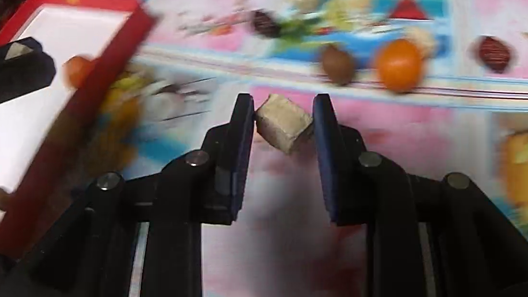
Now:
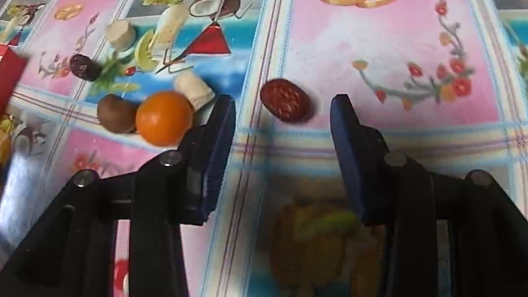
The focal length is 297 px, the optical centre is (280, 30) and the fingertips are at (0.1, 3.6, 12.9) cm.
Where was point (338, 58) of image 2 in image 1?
[513, 30]
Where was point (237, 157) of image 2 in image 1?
[464, 100]
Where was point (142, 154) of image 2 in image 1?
[368, 105]
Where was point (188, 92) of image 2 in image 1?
[422, 42]
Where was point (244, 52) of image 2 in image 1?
[443, 19]
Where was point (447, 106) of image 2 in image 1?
out of view
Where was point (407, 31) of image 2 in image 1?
out of view
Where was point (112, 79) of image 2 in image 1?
[300, 38]
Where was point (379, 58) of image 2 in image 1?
out of view
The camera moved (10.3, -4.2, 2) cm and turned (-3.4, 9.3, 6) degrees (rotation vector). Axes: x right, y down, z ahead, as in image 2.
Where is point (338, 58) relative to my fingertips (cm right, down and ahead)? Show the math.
Match in image 1: (513, 30)
Lens distortion: too large to triangulate
Depth by eye ≈ 16.7 cm
Right of the camera = (x − centre x) × depth / focal length = (338 − 280) × 16.7 / 297 = 3.3 cm
Down from the camera = (y − centre y) × depth / focal length = (58 − 30) × 16.7 / 297 = 1.6 cm
From the fingertips = (right, down, depth) − fingertips = (3.3, 1.6, 16.7) − (0.1, 3.6, 12.9) = (3.2, -2.0, 3.8) cm
If I closed now, would that point be between the fingertips? no
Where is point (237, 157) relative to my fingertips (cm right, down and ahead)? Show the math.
Match in image 1: (464, 100)
Lens distortion: too large to triangulate
Depth by eye ≈ 13.9 cm
Right of the camera ≈ -2.2 cm
Down from the camera ≈ 6.4 cm
From the fingertips = (right, down, depth) − fingertips = (-2.2, 6.4, 13.9) − (0.1, 3.6, 12.9) = (-2.3, 2.8, 1.0) cm
If I closed now, would that point be between the fingertips? no
